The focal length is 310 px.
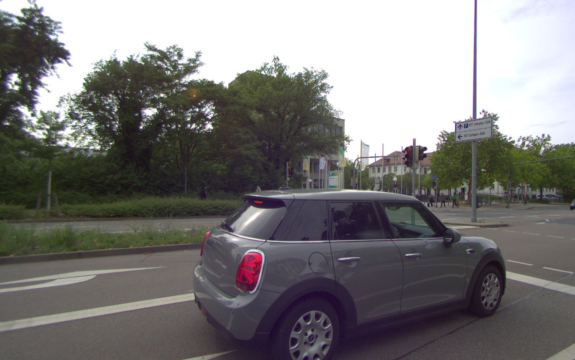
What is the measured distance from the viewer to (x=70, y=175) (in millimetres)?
20803

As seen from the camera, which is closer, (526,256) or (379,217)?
(379,217)

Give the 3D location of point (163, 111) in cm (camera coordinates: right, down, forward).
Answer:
(-941, -499, 2378)

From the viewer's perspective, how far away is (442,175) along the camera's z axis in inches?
1664

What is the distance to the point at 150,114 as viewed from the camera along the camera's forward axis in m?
24.2

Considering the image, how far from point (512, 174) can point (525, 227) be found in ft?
150

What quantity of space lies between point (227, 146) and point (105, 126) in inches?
395

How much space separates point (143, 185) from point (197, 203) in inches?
332

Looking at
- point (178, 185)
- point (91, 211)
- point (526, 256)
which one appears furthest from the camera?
point (178, 185)

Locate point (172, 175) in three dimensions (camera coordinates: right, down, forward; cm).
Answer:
(-924, -36, 2510)

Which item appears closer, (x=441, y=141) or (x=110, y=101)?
(x=110, y=101)

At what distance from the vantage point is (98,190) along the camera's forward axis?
72.3 feet

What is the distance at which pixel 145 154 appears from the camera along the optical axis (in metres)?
25.7

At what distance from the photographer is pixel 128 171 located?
2295cm

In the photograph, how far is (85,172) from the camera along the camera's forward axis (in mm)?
20897

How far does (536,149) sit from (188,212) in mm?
66568

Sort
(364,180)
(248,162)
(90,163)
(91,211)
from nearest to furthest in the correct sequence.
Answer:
(91,211) → (90,163) → (248,162) → (364,180)

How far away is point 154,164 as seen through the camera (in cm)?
2886

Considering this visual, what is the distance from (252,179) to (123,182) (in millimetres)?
10064

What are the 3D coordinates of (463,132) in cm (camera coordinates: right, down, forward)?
(856, -222, 1495)

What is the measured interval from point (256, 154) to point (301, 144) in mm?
7159

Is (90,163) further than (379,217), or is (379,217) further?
(90,163)

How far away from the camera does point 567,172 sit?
5475cm
